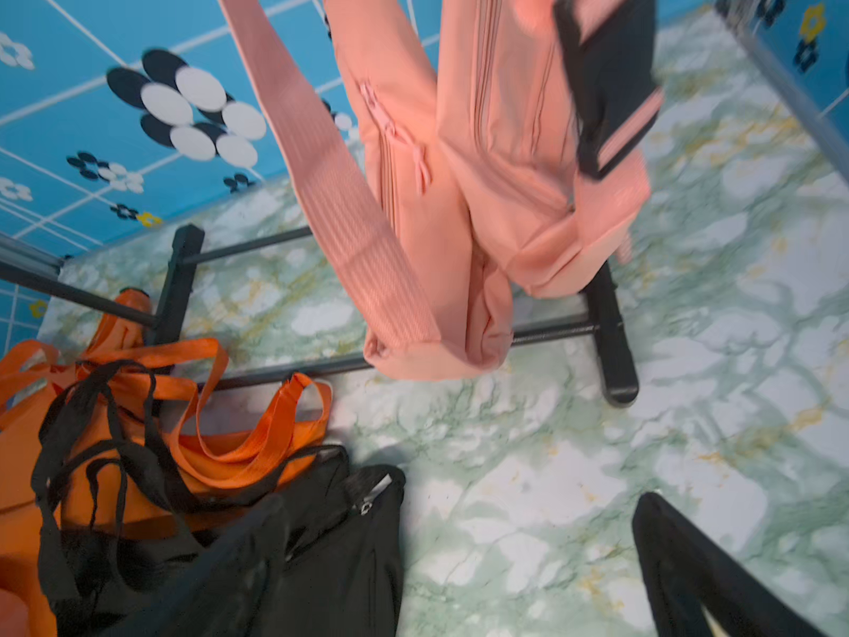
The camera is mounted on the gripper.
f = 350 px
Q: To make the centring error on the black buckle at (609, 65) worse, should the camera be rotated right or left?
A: left
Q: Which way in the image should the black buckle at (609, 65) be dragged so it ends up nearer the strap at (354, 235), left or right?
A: left
